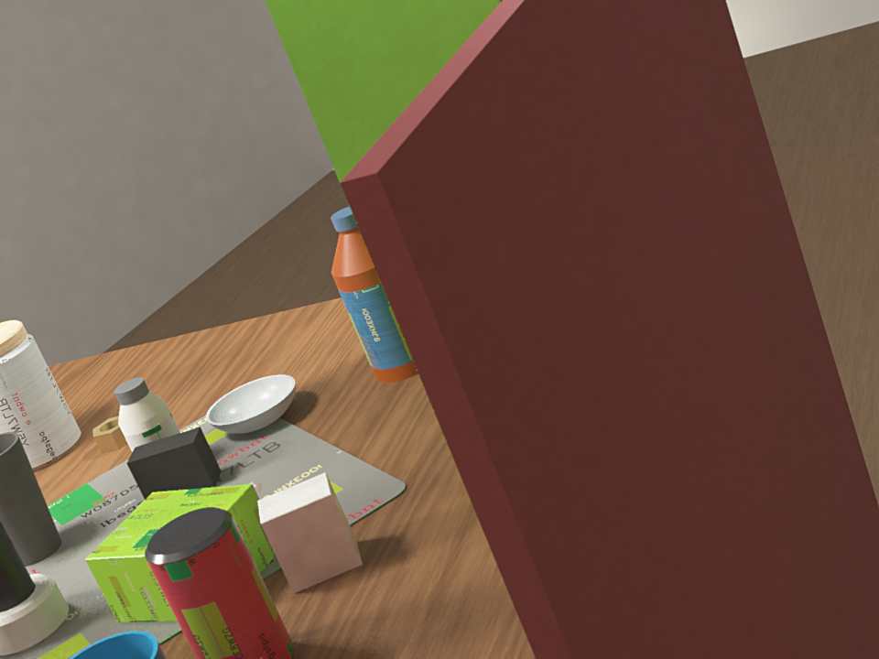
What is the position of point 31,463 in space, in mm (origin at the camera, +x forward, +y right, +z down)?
(1657, -430, 141)

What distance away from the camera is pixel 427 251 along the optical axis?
2.521 ft

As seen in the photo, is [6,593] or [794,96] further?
[794,96]

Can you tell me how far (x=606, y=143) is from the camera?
1.079 metres

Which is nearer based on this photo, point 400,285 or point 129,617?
point 400,285

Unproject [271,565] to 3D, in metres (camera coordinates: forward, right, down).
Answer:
(1.269, -0.136, 0.190)

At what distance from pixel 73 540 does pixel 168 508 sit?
218 millimetres

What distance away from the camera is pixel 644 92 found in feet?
3.921

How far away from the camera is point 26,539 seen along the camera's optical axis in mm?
1430

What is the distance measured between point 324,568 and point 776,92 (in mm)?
4148

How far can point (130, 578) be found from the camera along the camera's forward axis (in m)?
1.239

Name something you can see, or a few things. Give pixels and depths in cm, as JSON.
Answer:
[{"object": "block", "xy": [174, 463], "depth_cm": 144.2}]

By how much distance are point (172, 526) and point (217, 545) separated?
0.171ft

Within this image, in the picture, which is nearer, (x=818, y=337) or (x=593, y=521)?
(x=593, y=521)

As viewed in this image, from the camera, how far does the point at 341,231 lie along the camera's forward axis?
149.1 centimetres

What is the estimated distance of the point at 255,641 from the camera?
43.11 inches

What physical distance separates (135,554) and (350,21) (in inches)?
17.42

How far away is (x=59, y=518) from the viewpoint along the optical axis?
1.518 m
